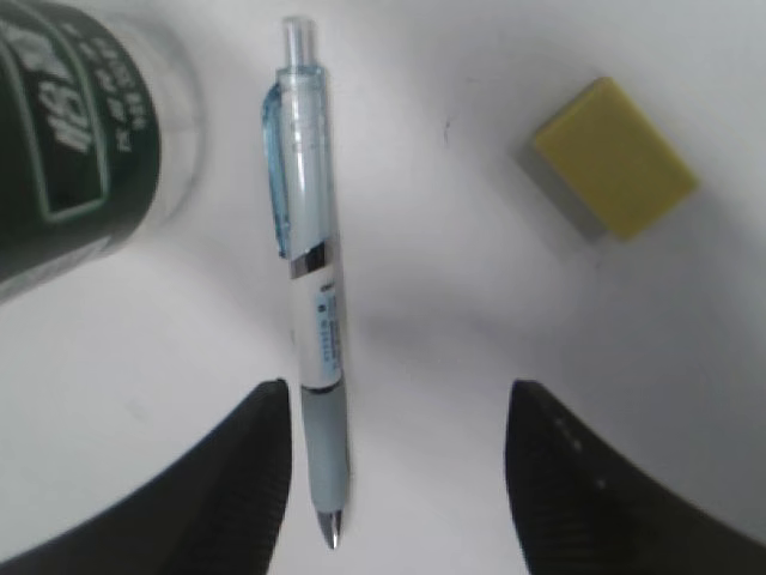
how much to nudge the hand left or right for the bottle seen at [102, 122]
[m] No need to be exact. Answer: left by 0.05m
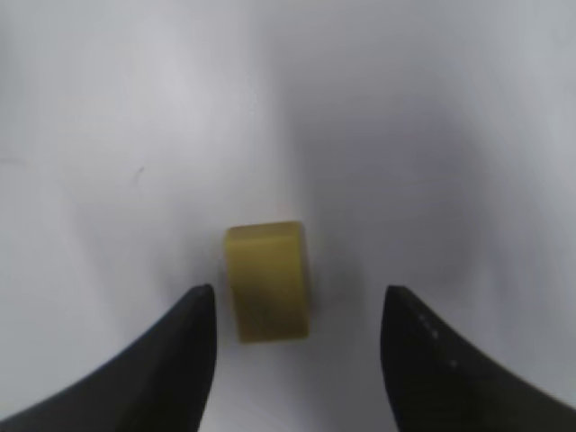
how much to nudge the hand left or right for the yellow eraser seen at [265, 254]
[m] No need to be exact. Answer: left by 0.01m
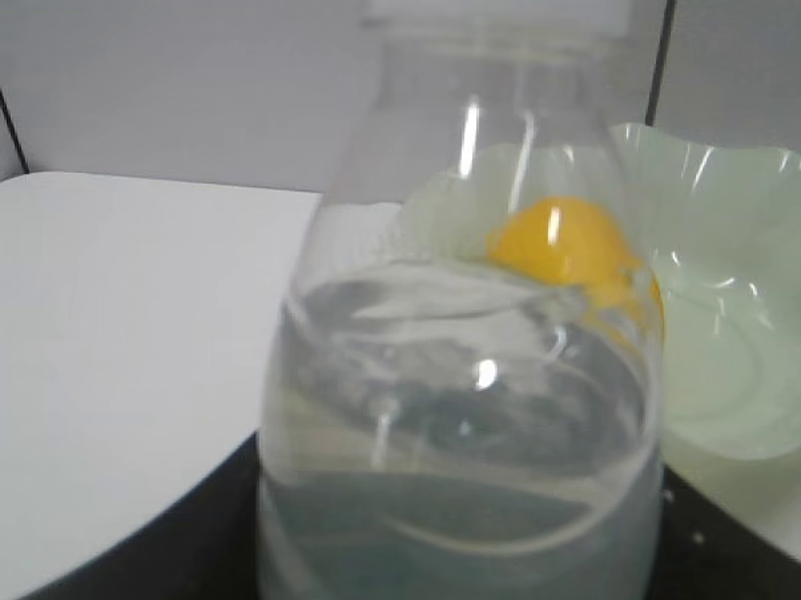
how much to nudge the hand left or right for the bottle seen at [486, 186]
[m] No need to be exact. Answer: right by 0.03m
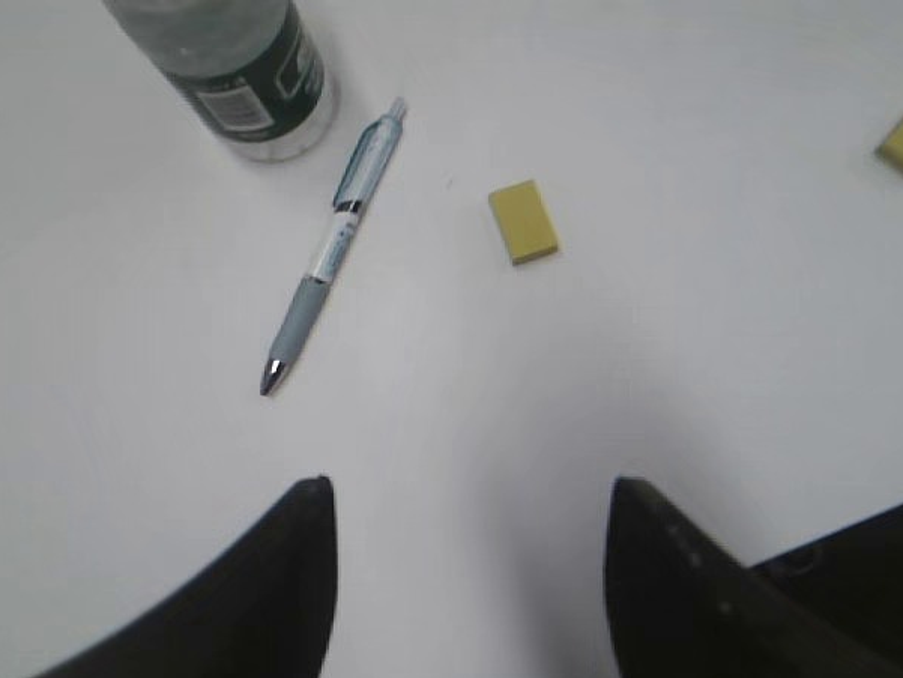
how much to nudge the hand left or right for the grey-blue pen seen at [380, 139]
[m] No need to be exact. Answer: left by 0.04m
